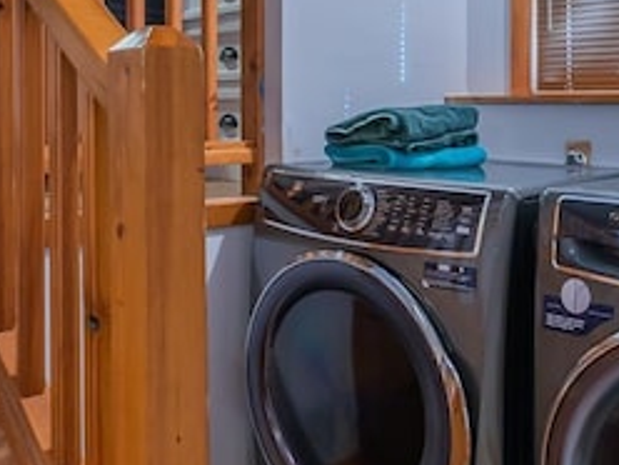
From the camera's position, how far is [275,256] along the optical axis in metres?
1.80

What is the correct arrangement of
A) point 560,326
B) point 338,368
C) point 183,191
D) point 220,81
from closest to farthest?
point 183,191, point 560,326, point 338,368, point 220,81

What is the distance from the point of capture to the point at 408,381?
1606 mm

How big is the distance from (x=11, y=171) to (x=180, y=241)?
481 mm

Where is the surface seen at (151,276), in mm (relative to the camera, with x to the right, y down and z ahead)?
(-170, 44, 867)

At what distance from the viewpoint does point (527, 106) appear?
228cm

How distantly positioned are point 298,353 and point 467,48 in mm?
1250

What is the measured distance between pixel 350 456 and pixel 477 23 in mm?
1444

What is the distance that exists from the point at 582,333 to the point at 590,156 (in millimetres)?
992

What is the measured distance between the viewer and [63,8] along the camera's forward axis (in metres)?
0.95

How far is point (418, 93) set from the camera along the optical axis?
235 cm

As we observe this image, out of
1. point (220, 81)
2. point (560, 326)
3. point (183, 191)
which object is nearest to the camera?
point (183, 191)

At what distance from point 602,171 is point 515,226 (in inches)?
23.8

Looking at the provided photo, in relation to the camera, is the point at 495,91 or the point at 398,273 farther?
the point at 495,91

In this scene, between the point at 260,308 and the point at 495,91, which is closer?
the point at 260,308

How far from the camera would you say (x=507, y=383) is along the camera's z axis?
4.68 ft

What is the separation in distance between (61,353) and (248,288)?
2.82ft

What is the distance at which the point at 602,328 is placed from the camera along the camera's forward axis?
1.26m

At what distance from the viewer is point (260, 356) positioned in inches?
71.4

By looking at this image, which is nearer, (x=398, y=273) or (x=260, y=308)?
(x=398, y=273)

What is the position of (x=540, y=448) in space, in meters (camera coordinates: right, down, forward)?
(0.39, 0.36, 1.35)

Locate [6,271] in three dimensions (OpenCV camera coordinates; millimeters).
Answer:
(-476, 55, 1272)

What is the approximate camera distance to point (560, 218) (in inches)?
52.2
